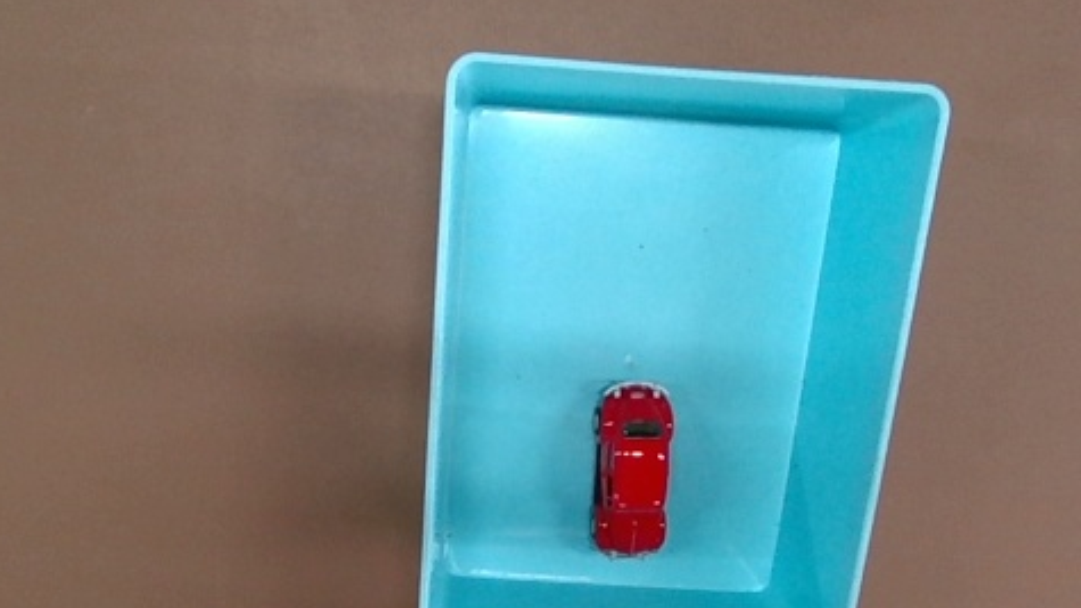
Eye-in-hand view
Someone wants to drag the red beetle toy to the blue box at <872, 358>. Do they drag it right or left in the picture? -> right
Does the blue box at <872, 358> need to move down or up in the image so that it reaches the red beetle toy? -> down
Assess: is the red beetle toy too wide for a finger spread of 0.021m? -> yes
